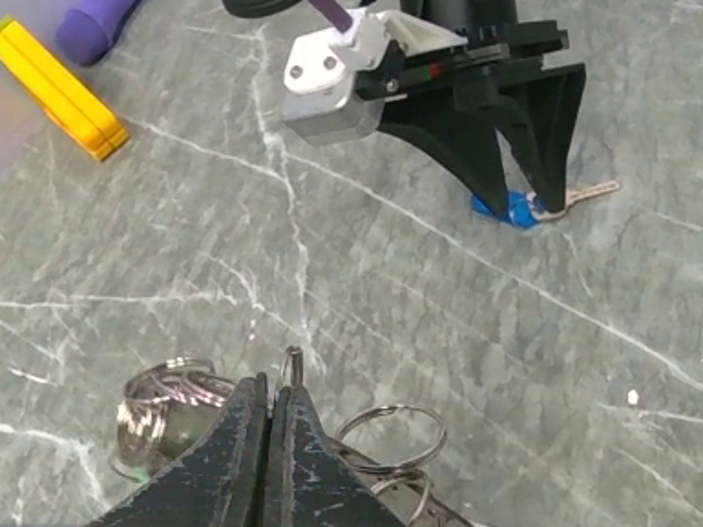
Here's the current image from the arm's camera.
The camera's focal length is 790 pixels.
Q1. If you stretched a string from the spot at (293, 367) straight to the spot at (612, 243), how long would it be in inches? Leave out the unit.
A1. 8

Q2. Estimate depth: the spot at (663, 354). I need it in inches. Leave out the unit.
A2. 16

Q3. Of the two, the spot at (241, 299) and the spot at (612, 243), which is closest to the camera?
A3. spot at (612, 243)

